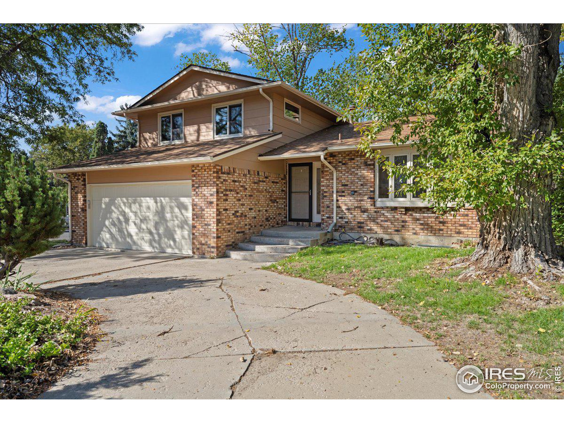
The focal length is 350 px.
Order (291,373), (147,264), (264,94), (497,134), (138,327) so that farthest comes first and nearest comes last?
1. (264,94)
2. (147,264)
3. (497,134)
4. (138,327)
5. (291,373)

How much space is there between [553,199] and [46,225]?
8632 millimetres

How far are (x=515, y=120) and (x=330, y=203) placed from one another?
20.7ft

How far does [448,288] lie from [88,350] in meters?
4.92

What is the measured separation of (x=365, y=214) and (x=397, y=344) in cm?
709

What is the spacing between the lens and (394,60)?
237 inches

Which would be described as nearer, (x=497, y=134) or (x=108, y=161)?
(x=497, y=134)

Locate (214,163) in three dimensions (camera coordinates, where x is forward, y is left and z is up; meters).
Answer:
(9.72, 1.88, 1.34)

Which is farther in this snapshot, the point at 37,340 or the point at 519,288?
the point at 519,288

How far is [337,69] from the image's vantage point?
23.8m

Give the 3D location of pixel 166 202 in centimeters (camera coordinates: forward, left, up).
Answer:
(1084, 359, 27)

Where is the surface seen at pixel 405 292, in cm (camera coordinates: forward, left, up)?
(554, -195, -128)

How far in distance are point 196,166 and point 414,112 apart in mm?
6133

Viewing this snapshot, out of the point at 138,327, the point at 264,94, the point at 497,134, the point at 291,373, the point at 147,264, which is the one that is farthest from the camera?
the point at 264,94

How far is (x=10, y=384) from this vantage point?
296cm

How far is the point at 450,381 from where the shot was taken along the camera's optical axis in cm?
304

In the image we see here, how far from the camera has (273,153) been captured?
11.5 metres

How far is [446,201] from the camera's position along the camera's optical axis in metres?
6.24

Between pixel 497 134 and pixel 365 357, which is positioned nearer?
pixel 365 357

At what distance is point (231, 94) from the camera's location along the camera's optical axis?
12.2 meters

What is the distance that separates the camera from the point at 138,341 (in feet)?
13.0

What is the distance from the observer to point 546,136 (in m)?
5.52

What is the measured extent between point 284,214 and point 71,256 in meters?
6.89
